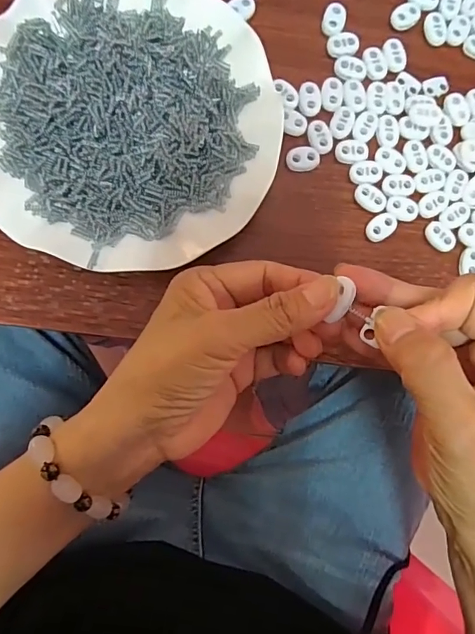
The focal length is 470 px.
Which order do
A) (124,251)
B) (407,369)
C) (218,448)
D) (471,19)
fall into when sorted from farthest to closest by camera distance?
(218,448) → (471,19) → (124,251) → (407,369)

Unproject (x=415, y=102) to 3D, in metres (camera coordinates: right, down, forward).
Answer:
(0.123, -0.147, 0.330)

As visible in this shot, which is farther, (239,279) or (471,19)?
(471,19)

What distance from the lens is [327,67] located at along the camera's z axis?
33.1 centimetres

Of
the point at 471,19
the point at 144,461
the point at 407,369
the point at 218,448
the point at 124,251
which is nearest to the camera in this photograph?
the point at 407,369

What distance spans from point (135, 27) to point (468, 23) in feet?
0.76

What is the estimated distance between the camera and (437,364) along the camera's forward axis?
18.0 cm

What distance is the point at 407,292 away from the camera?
0.721 ft

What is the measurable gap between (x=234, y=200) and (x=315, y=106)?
3.62 inches

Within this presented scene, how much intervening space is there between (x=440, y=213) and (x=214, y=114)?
0.17m

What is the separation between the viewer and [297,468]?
404 millimetres

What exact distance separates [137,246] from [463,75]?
0.26m

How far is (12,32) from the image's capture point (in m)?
0.30

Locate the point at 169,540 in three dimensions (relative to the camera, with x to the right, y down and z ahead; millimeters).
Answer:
(-56, 183, 375)

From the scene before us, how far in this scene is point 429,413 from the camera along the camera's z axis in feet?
0.59

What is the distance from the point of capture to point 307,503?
0.39 meters

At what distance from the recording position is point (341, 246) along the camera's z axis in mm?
317

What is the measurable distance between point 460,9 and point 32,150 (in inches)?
12.21

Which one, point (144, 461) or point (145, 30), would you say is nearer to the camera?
point (144, 461)

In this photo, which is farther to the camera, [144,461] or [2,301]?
[2,301]

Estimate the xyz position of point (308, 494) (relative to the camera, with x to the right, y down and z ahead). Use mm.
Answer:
(61, 152, 391)

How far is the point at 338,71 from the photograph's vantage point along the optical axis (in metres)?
0.33

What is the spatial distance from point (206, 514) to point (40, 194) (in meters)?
0.29
